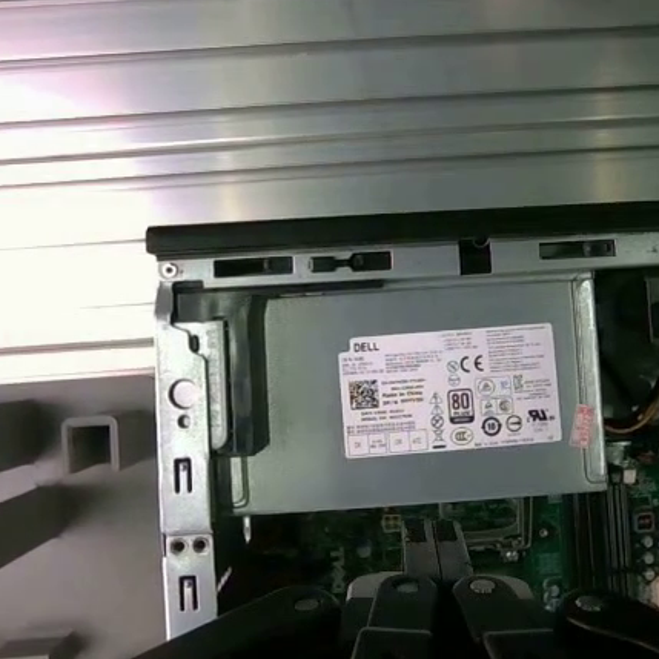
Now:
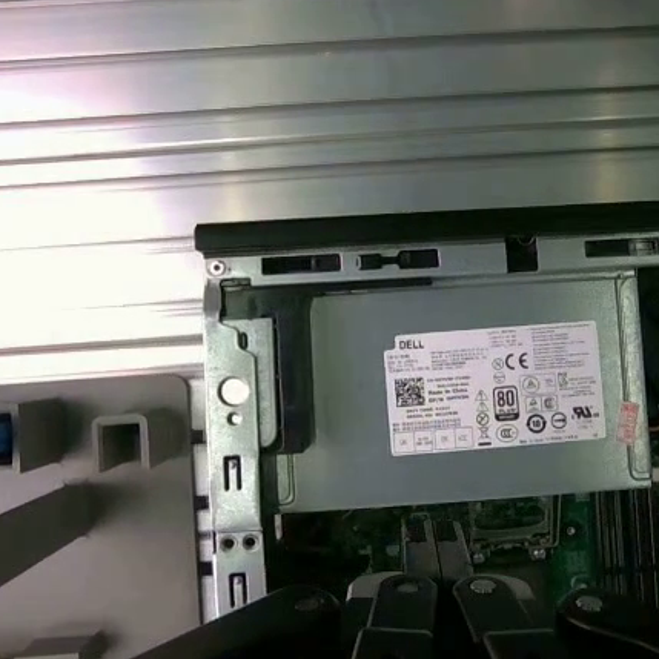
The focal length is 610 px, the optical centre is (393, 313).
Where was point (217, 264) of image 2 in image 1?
[169, 267]
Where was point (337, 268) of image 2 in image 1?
[289, 270]
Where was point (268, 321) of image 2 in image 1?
[219, 324]
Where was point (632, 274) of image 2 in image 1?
[588, 276]
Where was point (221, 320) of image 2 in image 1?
[173, 322]
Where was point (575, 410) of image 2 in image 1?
[530, 413]
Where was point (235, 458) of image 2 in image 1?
[186, 461]
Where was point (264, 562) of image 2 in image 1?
[216, 566]
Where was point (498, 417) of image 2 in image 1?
[453, 419]
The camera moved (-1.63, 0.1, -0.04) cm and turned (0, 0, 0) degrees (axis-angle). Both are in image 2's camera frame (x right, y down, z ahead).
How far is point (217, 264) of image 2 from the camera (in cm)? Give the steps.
Match in image 1: (169, 267)
Lens distortion: small
Without the rotation = (169, 267) rotated by (0, 0, 0) degrees = (169, 267)
Disparity in x = 169 - 217 = -48 px
Pixels from centre = 169 - 393 = -224 px
Depth = (focal length * move right - pixels from centre * move ahead) / disparity = (610 * (-1.63) - (-224) * (-0.04)) / (-48) = (-994.3 - 8.96) / (-48) = -1003.26 / (-48) = 20.9 cm
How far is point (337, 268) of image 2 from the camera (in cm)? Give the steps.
Match in image 1: (289, 270)
Lens distortion: small
Without the rotation = (289, 270) rotated by (0, 0, 0) degrees = (289, 270)
Disparity in x = 289 - 337 = -48 px
Pixels from centre = 289 - 393 = -104 px
Depth = (focal length * move right - pixels from centre * move ahead) / disparity = (610 * (-1.63) - (-104) * (-0.04)) / (-48) = (-994.3 - 4.16) / (-48) = -998.46 / (-48) = 20.8 cm
